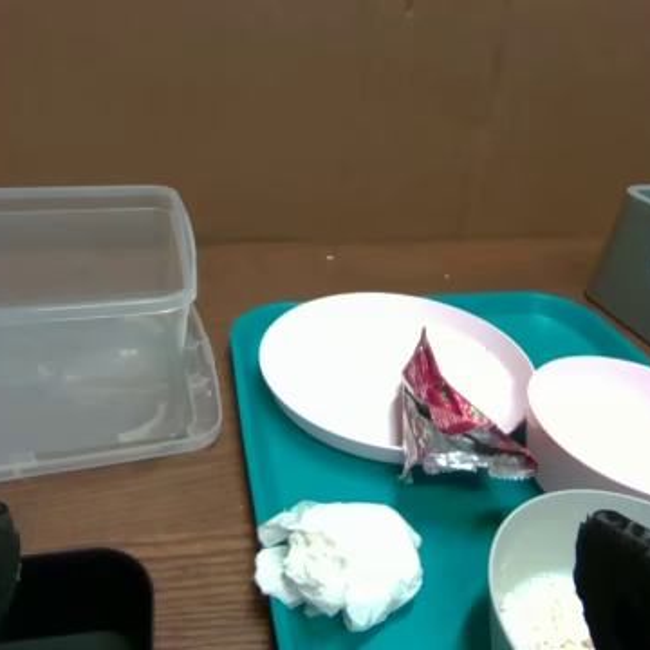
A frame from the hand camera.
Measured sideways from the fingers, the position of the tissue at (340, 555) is 0.7 inches right.
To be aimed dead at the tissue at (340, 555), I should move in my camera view down.
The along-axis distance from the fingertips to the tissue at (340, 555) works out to 4.3 inches.
